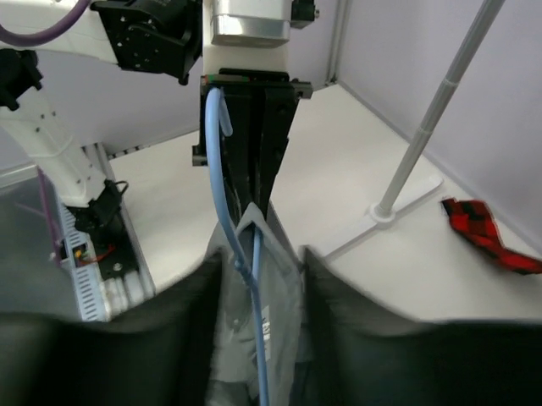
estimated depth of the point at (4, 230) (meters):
0.688
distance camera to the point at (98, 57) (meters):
0.309
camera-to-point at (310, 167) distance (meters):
0.812
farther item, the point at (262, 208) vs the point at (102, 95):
point at (102, 95)
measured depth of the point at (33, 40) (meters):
0.310
